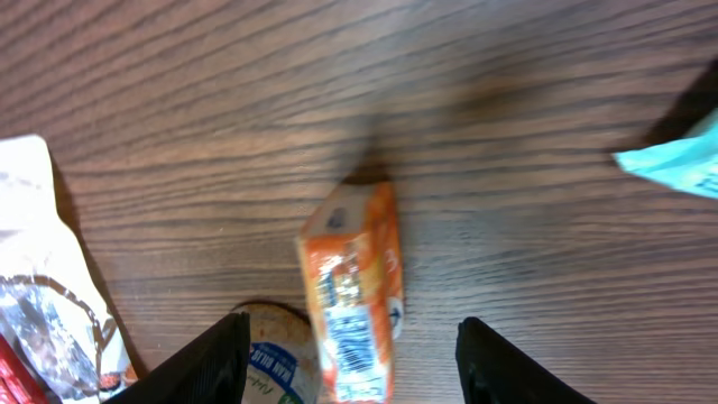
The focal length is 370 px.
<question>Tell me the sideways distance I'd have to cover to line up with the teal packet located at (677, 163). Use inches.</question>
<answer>Approximately 3.9 in right.</answer>
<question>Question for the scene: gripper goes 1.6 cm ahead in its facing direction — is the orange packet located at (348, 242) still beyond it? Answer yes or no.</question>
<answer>yes</answer>
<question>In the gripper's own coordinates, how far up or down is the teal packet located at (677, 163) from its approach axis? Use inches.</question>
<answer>Move 1.4 in up.</answer>
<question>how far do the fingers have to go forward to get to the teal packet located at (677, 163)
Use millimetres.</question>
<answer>Approx. 35 mm.</answer>
